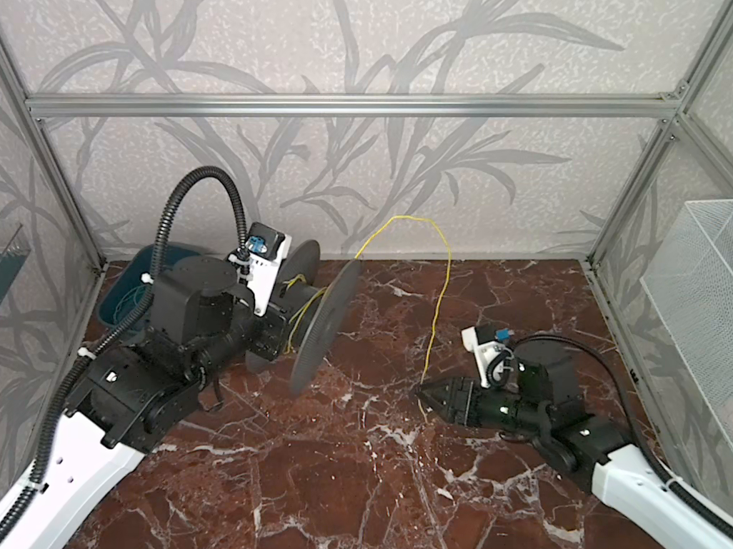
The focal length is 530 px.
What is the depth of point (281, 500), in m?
0.880
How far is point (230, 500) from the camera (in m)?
0.881
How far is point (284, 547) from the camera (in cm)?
83.5
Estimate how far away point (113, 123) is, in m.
1.011
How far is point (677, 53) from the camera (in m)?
0.916
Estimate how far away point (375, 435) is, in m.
0.959
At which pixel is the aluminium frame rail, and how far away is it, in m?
(41, 108), 0.959 m
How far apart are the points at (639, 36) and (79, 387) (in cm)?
101.7
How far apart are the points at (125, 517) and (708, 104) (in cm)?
123.0
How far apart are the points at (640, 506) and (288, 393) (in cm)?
62.2
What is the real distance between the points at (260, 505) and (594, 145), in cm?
94.0
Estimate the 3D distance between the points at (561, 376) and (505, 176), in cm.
63.0
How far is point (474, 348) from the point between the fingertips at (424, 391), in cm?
10.8
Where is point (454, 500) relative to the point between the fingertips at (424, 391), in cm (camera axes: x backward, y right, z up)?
-8.0, 6.4, -19.6
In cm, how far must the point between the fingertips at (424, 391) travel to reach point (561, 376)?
23.1
